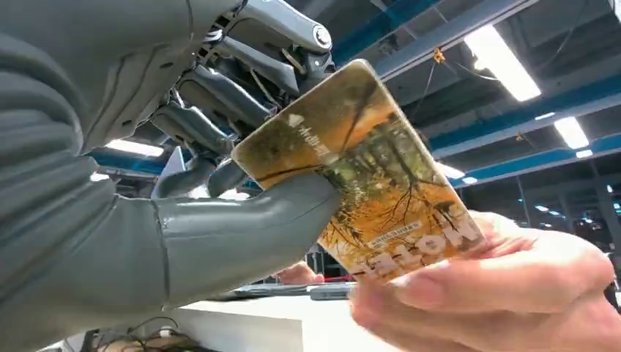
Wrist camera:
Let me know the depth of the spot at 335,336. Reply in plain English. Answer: The spot at 335,336 sits about 15.5 in away.
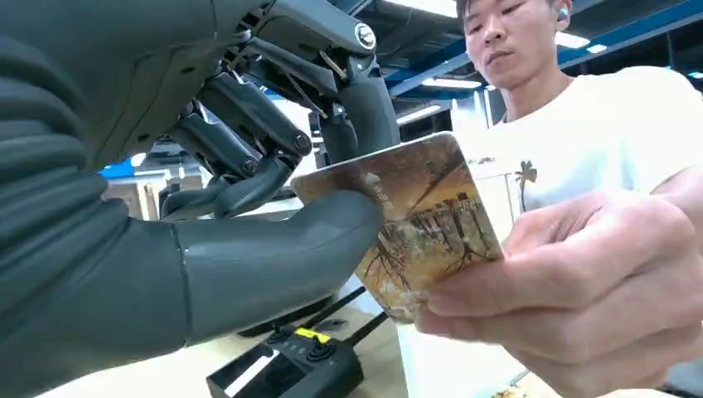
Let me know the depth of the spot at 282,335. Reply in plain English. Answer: The spot at 282,335 sits about 20.3 in away.
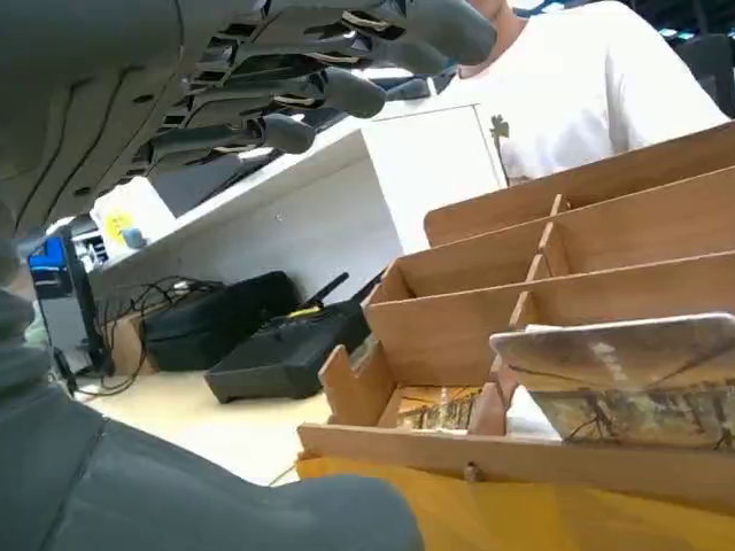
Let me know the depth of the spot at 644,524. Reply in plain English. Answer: The spot at 644,524 sits about 5.5 in away.
